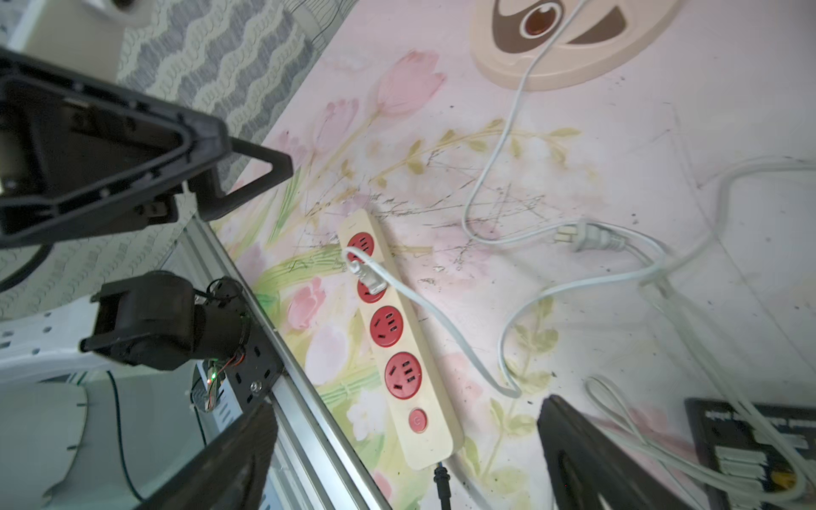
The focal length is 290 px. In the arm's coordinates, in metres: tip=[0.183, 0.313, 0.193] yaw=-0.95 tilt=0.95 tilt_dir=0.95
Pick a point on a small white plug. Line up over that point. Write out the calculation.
Small white plug: pixel (585, 236)
Going straight down, the gripper lands at: (494, 395)
Offset right in the picture: about 0.092 m
Offset up in the picture: about 0.118 m
Picture right, in the arm's axes = (cos(yaw), sin(yaw)) = (cos(-0.95), sin(-0.95)) = (0.582, -0.813)
Picture up, in the arm's axes = (-sin(yaw), cos(yaw)) = (0.813, 0.582)
Move = offset right * picture right + offset up * picture up = 0.092 * (0.582, -0.813) + 0.118 * (0.813, 0.582) = (0.149, -0.006) m
New position = tip + move = (0.183, 0.313) + (0.149, -0.006) = (0.332, 0.307) m
Distance to move = sqrt(0.149^2 + (-0.006)^2) = 0.149 m
Lined up before the move (within 0.02 m)? 0.149 >= 0.02, so no
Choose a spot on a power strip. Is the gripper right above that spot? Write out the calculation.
Power strip: pixel (429, 429)
Going straight down, the gripper lands at: (494, 395)
Offset right in the picture: about -0.051 m
Offset up in the picture: about -0.024 m
Picture right, in the arm's axes = (cos(yaw), sin(yaw)) = (cos(-0.95), sin(-0.95)) = (0.582, -0.813)
Picture up, in the arm's axes = (-sin(yaw), cos(yaw)) = (0.813, 0.582)
Move = offset right * picture right + offset up * picture up = -0.051 * (0.582, -0.813) + (-0.024) * (0.813, 0.582) = (-0.049, 0.027) m
New position = tip + move = (0.183, 0.313) + (-0.049, 0.027) = (0.134, 0.340) m
Distance to move = sqrt((-0.049)^2 + 0.027^2) = 0.056 m
Lined up (within 0.02 m)? 0.056 >= 0.02, so no
